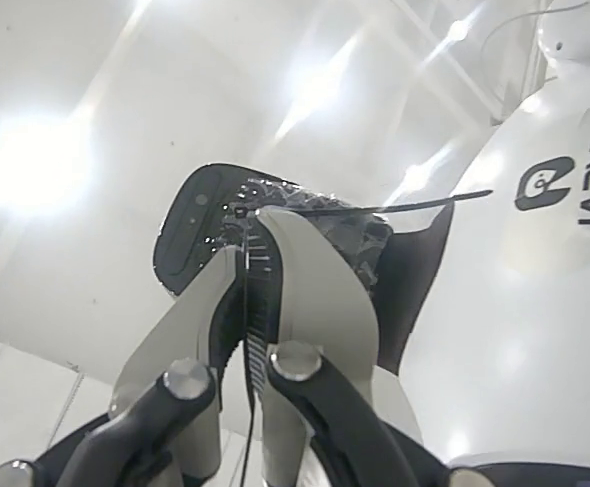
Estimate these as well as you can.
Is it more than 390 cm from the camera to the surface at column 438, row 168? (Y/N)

Y.

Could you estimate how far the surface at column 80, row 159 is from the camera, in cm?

Roughly 424.9 cm.

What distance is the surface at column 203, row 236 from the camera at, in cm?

Roughly 41.9 cm.

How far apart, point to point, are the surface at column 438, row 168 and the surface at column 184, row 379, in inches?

Roughly 232.0 in.

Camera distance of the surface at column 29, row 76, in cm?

Roughly 395.8 cm.

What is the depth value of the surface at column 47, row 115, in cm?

Roughly 407.7 cm.

